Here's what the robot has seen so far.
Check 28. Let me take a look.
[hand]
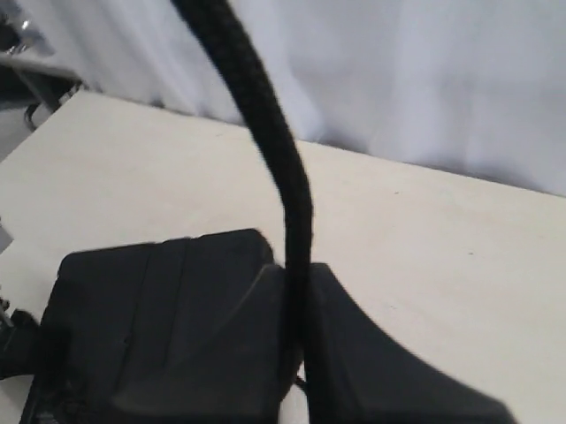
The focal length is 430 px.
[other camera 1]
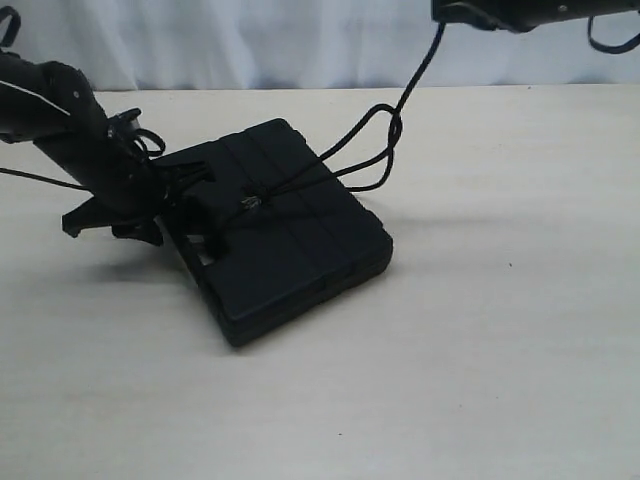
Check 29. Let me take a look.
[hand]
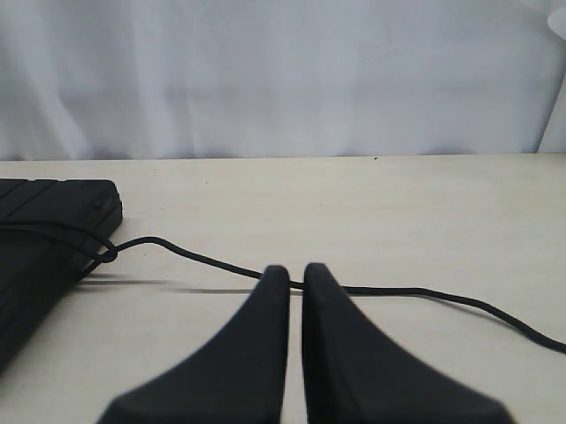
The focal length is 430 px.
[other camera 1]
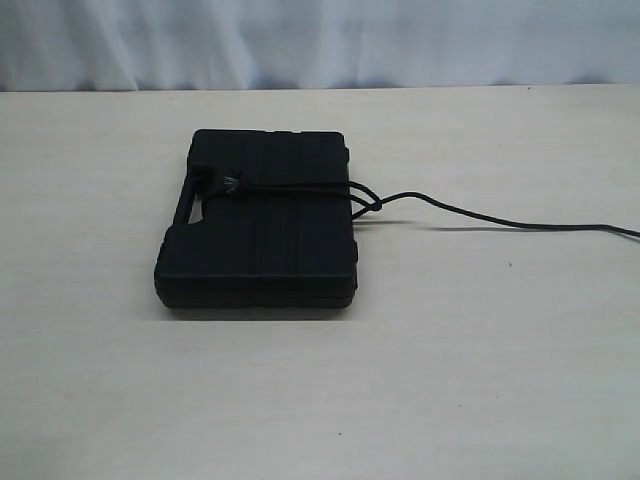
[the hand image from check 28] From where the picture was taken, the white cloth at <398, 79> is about 44.5 cm away.
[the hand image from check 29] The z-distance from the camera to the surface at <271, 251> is 49.9 cm.
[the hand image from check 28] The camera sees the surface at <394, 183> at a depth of 50.2 cm.
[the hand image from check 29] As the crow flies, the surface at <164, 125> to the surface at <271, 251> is 35.1 cm.
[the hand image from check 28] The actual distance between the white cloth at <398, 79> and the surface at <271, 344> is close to 41.4 cm.
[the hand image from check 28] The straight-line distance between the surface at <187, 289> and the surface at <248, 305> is 31.0 cm.
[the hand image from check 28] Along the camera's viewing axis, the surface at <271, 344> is 7.5 cm out.
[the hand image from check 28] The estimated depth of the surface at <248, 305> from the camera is 9.1 cm.
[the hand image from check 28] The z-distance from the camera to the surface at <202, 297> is 37.7 cm.
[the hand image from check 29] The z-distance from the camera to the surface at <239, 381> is 6.2 cm.
